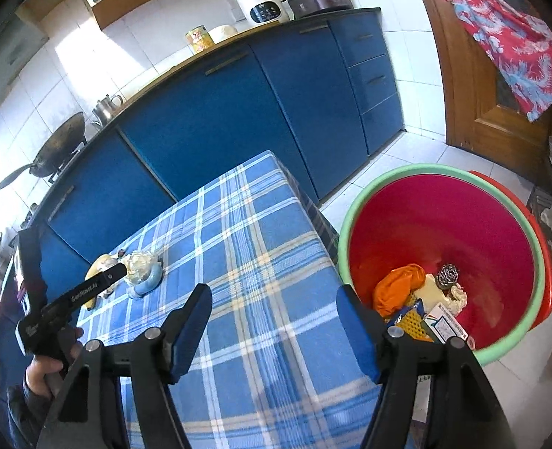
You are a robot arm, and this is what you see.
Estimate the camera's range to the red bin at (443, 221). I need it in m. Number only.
0.272
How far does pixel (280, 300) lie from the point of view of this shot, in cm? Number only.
19.7
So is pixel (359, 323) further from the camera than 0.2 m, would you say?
no
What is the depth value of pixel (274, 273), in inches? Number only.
8.7
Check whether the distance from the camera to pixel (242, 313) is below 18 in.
yes
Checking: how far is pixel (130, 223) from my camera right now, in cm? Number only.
60.3
